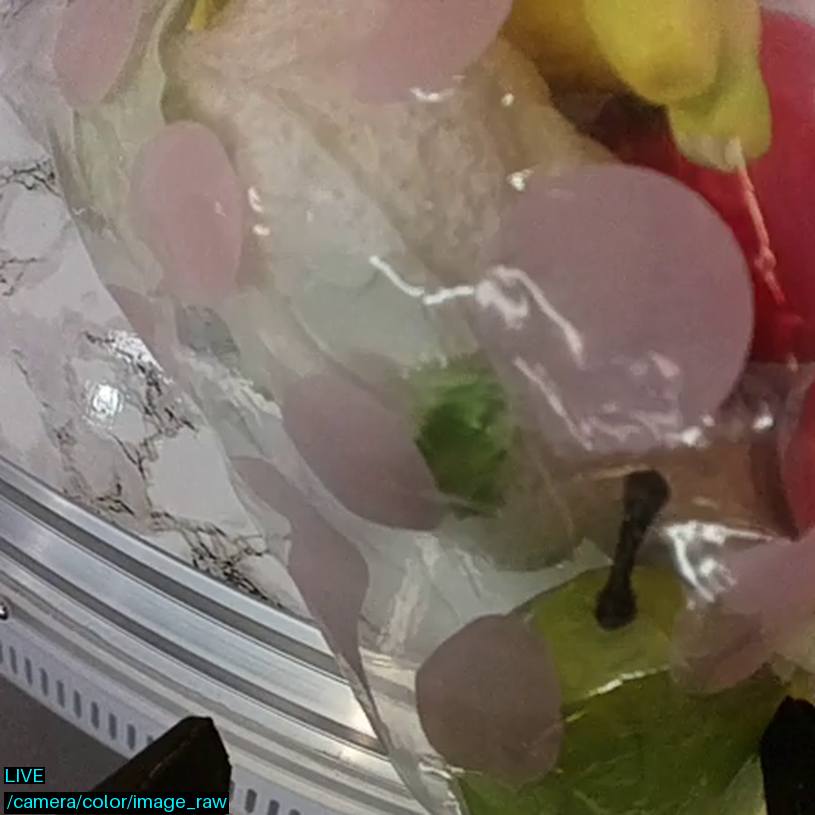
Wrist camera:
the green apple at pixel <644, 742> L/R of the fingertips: right
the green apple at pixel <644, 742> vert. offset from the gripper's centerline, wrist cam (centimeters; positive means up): 2.7
